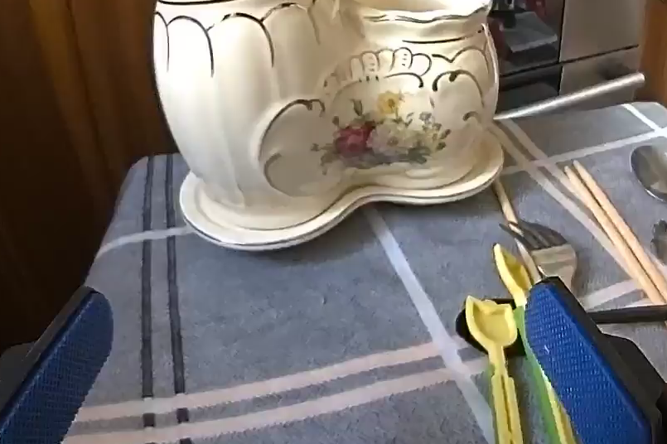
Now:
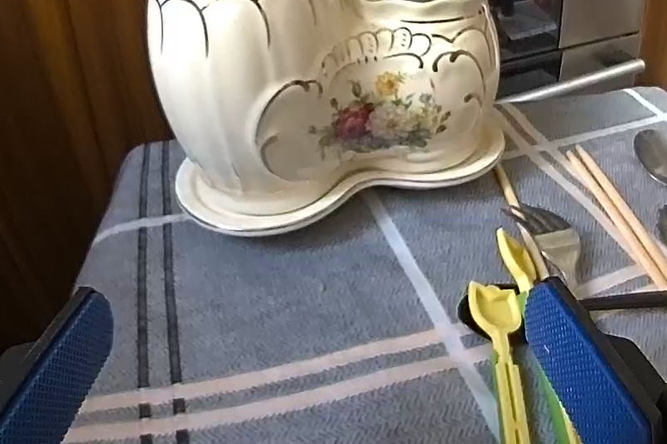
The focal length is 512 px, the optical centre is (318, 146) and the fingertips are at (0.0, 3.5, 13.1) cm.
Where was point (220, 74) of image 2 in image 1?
[225, 93]
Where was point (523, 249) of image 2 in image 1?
[520, 265]
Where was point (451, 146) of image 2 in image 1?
[450, 162]
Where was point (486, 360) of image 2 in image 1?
[483, 373]
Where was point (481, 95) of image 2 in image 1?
[480, 113]
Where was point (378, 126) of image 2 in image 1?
[379, 143]
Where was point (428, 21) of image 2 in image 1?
[429, 42]
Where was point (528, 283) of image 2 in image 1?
[524, 298]
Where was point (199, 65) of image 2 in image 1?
[204, 84]
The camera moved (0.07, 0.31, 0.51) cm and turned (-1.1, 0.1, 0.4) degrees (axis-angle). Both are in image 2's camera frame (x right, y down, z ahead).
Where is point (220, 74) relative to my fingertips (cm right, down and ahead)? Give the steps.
Match in image 1: (225, 93)
Lens distortion: small
Without the rotation = (225, 93) rotated by (1.1, -0.1, -0.4) degrees = (223, 84)
Parallax in y = 84 - 74 = 10 px
Pixels from centre = 84 - 146 = -62 px
Depth = (focal length * move down - pixels from centre * move ahead) / parallax = (512 * 0.31 - (-62) * 0.51) / 10 = (158.72 - (-31.62)) / 10 = 190.34 / 10 = 19.0 cm
Right of the camera = (x - centre x) * depth / focal length = (220 - 318) * 19.0 / 512 = -3.6 cm
Down from the camera = (y - centre y) * depth / focal length = (74 - 146) * 19.0 / 512 = -2.7 cm
From the fingertips = (right, down, depth) - fingertips = (-3.6, -2.7, 19.0) - (0.0, 3.5, 13.1) = (-3.6, -6.2, 5.9) cm
Would closing now pinch that exact spot? no
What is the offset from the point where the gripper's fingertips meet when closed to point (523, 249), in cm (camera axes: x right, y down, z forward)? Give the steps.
Match in image 1: (520, 265)
Lens distortion: too large to triangulate
Estimated depth: about 21.5 cm
Right of the camera: about 9.2 cm
Down from the camera: about 4.7 cm
From the fingertips = (right, down, depth) - fingertips = (9.2, 4.7, 21.5) - (0.0, 3.5, 13.1) = (9.2, 1.2, 8.4) cm
Would closing now pinch that exact spot? no
